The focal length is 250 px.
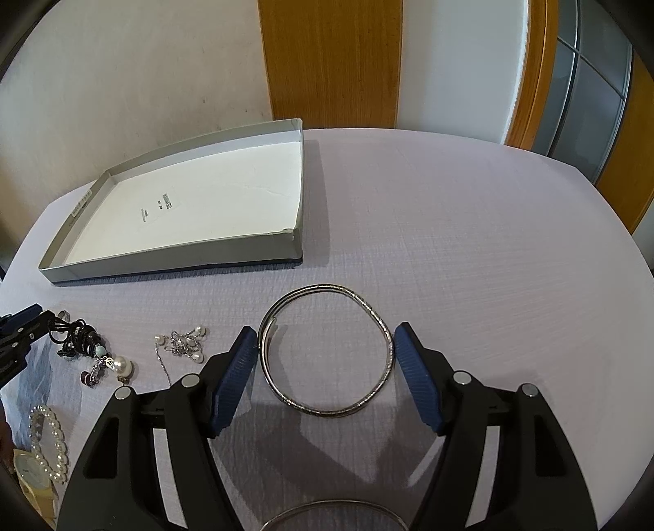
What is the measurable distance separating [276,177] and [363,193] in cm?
8.2

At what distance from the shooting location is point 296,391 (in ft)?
0.363

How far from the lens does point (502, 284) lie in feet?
0.465

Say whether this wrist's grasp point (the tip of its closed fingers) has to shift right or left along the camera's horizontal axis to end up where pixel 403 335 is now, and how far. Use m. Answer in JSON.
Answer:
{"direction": "right", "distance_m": 0.033}

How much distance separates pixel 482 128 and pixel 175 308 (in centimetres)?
43.9

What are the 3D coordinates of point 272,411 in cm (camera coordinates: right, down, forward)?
(-2.5, 6.9, 10.4)

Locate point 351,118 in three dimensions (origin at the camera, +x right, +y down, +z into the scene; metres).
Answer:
(0.034, -0.192, 0.287)

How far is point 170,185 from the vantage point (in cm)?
23.2

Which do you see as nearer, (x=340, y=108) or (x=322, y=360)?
(x=322, y=360)

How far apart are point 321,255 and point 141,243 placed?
0.524 feet

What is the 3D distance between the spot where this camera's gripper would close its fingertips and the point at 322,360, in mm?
14

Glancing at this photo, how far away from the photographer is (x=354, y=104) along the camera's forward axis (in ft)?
0.890

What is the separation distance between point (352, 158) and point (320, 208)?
88mm

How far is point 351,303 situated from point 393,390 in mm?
53

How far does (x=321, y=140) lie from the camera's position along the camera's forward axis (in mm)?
272

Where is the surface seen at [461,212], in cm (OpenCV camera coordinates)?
(11.5, -4.6, 18.7)

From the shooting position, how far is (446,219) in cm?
18.1

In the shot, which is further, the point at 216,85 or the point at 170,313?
the point at 216,85

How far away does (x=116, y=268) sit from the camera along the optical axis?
0.473ft

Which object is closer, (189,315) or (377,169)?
(189,315)

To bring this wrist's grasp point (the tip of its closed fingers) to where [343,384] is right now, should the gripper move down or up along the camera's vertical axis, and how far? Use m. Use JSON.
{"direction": "down", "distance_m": 0.020}

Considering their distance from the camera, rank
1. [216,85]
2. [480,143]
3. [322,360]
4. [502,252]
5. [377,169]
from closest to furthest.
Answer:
1. [322,360]
2. [502,252]
3. [377,169]
4. [216,85]
5. [480,143]

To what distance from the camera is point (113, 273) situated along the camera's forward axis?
14.8cm

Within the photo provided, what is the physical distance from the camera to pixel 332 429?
0.322ft

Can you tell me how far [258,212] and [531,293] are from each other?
0.706 ft

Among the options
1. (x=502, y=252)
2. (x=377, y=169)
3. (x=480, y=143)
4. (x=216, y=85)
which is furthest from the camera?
(x=480, y=143)

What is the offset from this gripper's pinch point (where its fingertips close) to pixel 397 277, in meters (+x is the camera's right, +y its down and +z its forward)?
(0.043, -0.030, 0.020)
